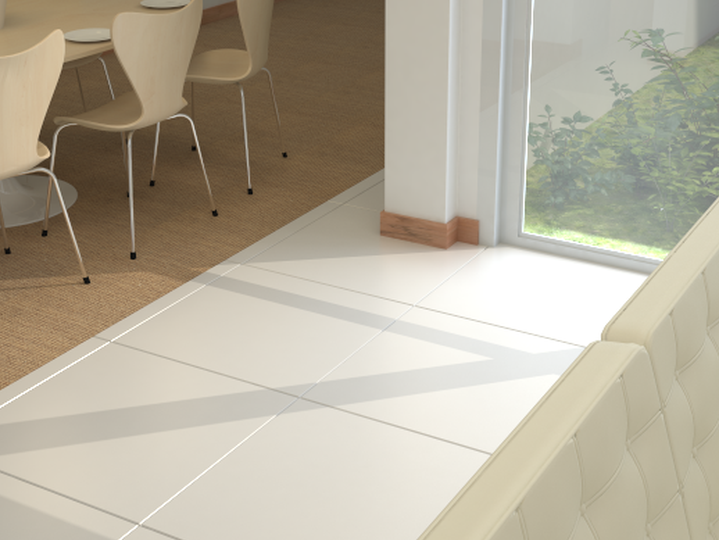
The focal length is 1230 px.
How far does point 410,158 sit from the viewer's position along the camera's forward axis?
177 inches

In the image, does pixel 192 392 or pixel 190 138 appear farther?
pixel 190 138

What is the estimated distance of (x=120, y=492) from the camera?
313 cm

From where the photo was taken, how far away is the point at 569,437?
5.23 ft

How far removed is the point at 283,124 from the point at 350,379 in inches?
103

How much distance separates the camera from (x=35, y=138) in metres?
3.97

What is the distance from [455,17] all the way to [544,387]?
1403mm

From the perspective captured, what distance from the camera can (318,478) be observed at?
10.4ft

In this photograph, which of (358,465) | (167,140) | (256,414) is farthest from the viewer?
(167,140)

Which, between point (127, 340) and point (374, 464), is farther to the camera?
point (127, 340)

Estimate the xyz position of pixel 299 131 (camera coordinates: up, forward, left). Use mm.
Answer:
(672, 5912, 292)

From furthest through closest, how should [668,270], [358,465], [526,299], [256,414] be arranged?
[526,299] > [256,414] > [358,465] > [668,270]

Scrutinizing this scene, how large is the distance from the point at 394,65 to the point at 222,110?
2035 mm

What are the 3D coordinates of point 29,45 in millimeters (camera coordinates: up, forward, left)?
(822, 4455, 1205)

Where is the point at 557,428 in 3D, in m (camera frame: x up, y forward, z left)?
(-0.20, 1.61, -0.26)

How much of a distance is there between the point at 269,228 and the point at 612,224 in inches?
51.6

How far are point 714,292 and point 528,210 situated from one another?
240cm

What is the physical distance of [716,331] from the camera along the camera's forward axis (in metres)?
2.13

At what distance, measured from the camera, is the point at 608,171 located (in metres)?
4.28

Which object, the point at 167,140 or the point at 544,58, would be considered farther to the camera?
the point at 167,140

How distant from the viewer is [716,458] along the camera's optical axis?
205 cm

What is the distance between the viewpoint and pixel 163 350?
12.5ft

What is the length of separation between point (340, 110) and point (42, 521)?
11.7 ft
